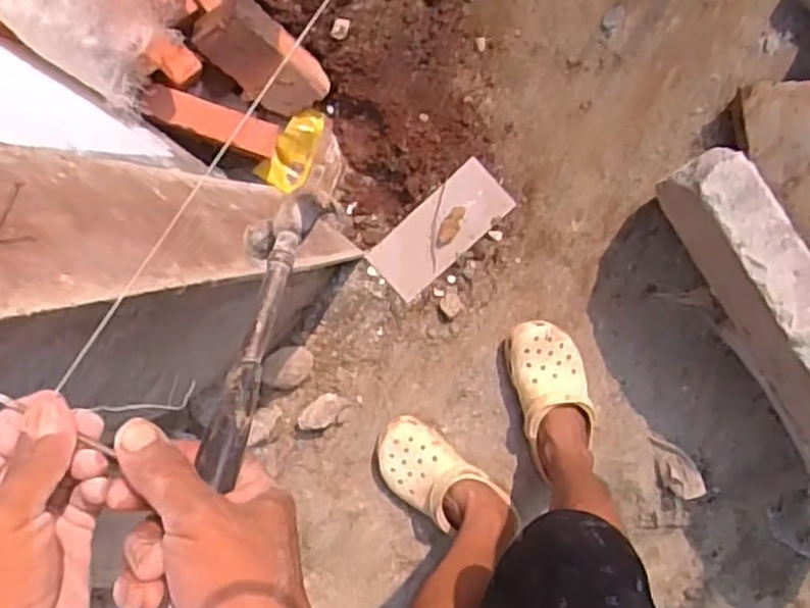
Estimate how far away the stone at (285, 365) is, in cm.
115.5
